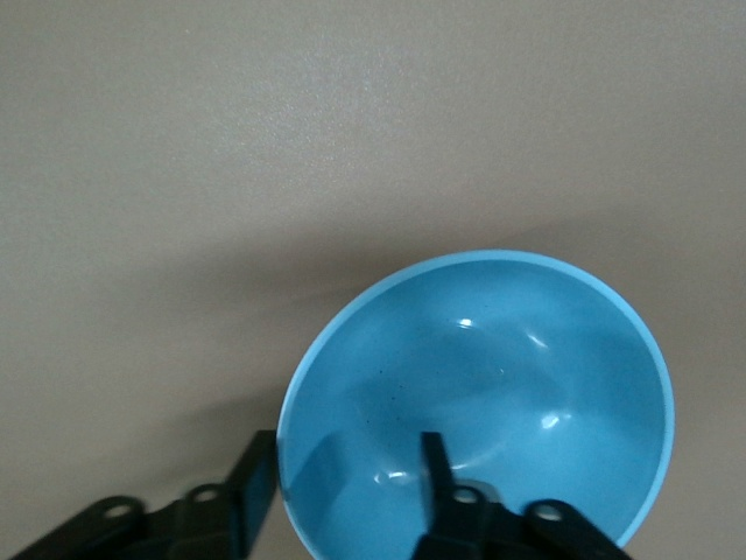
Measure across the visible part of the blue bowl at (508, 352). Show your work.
Real size ≈ 12.6 cm
Edges: (280, 415), (670, 390)
Size in pixels = √((670 − 280)² + (415 − 390)²) = 391 px
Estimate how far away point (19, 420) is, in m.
0.191
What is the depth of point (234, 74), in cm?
17.0
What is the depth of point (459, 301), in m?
0.178
